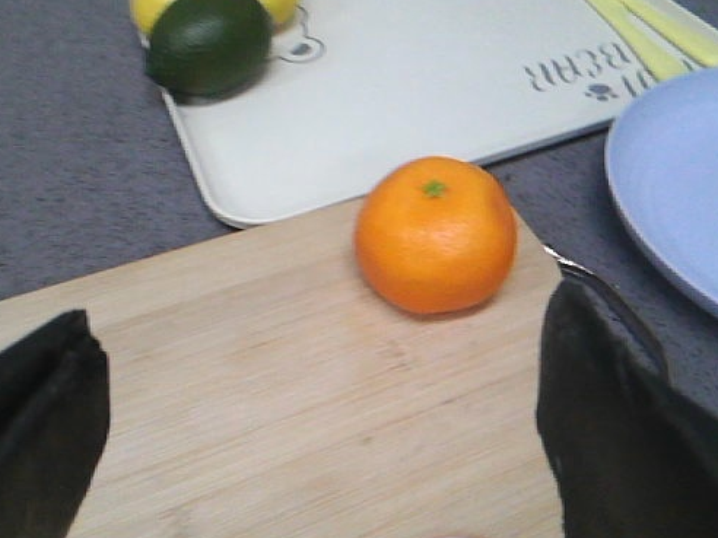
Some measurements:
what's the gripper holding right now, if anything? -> nothing, it's empty
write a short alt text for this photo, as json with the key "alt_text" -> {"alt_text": "an orange citrus fruit on a light wooden board, with a white tray behind it"}
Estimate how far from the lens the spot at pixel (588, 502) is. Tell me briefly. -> About 98 mm from the camera.
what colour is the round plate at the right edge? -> it's a light blue.
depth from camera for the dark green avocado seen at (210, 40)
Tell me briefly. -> Roughly 429 mm from the viewpoint.
